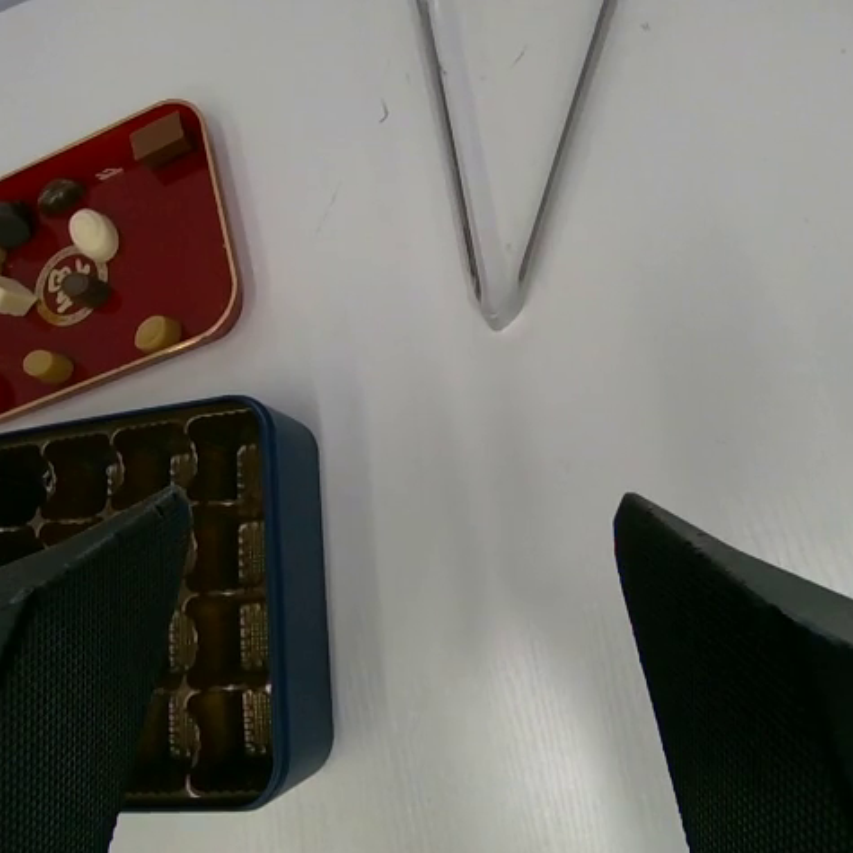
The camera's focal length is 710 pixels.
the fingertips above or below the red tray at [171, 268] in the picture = below
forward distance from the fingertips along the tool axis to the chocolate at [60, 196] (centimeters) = 32.1
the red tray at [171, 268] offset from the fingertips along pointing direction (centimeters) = 26.8
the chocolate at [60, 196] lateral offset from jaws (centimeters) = left: 22.6
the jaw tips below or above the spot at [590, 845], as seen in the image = above
